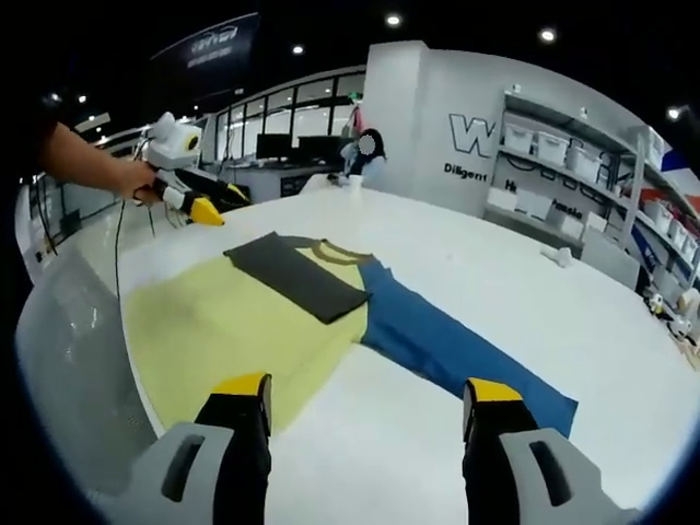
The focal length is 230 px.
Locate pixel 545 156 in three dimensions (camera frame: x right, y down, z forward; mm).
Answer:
(1534, -985, 1310)

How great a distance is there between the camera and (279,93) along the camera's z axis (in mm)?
3571

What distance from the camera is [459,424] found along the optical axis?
7.08 inches

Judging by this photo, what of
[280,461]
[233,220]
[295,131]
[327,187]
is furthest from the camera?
[295,131]

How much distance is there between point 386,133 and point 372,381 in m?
2.77

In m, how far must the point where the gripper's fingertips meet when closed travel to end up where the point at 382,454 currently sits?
0.10

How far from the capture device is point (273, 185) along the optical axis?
2153 mm

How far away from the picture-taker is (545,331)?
0.30m

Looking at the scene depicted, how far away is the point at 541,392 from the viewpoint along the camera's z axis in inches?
7.88

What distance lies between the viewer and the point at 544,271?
21.03 inches

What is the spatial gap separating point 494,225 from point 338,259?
2.615ft

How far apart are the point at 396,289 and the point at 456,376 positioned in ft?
0.59

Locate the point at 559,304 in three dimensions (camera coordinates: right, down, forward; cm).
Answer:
(44.8, 7.1, 38.4)

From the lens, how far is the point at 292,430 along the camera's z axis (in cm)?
16.5

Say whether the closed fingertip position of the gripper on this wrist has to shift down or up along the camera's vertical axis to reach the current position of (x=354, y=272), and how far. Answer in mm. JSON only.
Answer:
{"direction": "up", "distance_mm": 57}

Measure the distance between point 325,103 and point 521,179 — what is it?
3.40 metres

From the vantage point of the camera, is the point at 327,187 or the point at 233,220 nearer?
the point at 233,220

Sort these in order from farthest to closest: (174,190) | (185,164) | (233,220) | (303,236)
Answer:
(233,220) > (303,236) > (185,164) > (174,190)

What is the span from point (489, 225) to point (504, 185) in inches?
68.60

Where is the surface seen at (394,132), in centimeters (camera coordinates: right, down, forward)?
(36.0, -163.4, 231.6)

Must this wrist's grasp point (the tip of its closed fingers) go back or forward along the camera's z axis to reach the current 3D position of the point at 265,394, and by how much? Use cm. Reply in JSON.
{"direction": "back", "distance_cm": 4.1}

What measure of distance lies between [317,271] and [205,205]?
0.738 ft

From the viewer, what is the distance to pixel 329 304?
0.33 metres

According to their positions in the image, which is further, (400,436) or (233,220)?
(233,220)

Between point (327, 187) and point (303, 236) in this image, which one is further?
point (327, 187)

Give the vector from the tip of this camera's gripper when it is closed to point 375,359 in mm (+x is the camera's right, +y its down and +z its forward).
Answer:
(3, 43, 126)

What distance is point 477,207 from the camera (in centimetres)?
235.2
